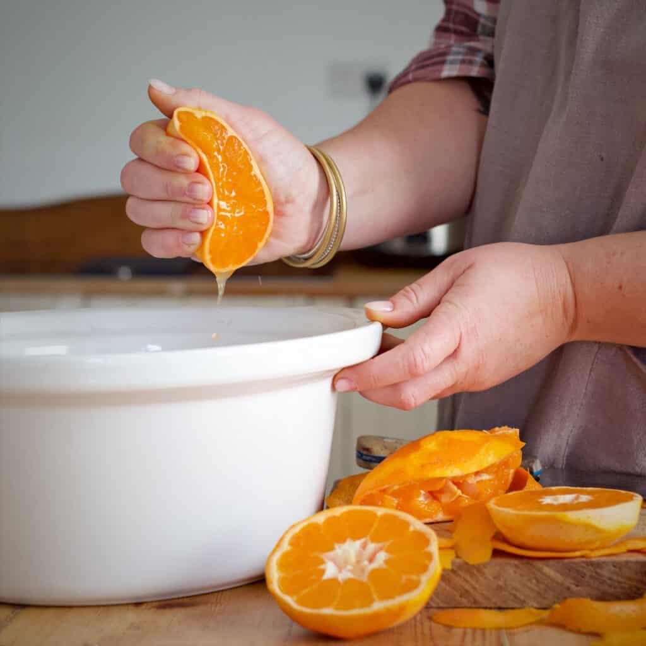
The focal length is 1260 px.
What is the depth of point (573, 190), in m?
0.698
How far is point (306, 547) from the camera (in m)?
0.501
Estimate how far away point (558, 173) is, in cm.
70.0
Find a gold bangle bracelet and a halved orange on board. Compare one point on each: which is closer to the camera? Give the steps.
Gold bangle bracelet: pixel (332, 218), depth ≈ 72.9 cm
Halved orange on board: pixel (354, 570), depth ≈ 48.9 cm
Compare the depths: 48.9 < 72.9
Closer to the camera: halved orange on board
